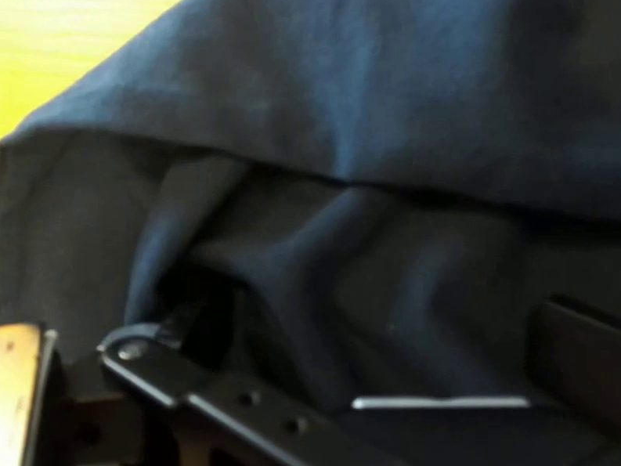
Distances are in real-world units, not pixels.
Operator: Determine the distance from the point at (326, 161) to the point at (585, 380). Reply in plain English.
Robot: A string stretched from the point at (326, 161) to the point at (585, 380) would measure 2.9 inches.
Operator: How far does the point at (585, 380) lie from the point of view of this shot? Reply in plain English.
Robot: The scene depth at the point at (585, 380) is 5.0 inches.
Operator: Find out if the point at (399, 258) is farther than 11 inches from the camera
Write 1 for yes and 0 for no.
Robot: 0
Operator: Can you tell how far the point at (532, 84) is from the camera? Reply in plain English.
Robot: The photo places the point at (532, 84) at a depth of 5.1 inches.
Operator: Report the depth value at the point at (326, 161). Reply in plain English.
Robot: By my estimate, the point at (326, 161) is 5.4 inches from the camera.
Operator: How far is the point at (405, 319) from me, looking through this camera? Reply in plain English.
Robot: The distance between the lens and the point at (405, 319) is 5.5 inches.
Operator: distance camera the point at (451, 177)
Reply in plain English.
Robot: The camera is separated from the point at (451, 177) by 5.2 inches.
